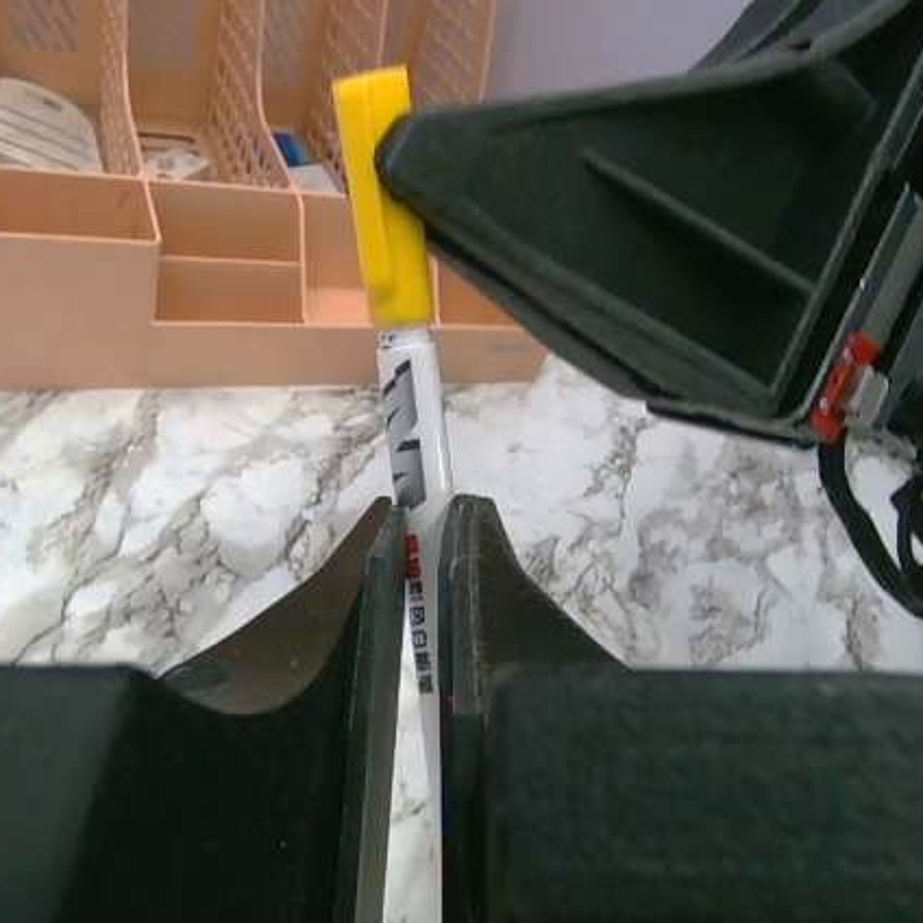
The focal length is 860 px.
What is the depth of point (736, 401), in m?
0.150
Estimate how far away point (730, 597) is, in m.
0.453
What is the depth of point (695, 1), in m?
0.603
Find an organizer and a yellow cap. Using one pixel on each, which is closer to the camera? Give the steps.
Organizer: at (197, 9), depth ≈ 62.6 cm
Yellow cap: at (371, 101), depth ≈ 13.2 cm
Compare the depths: 13.2 < 62.6
Answer: yellow cap
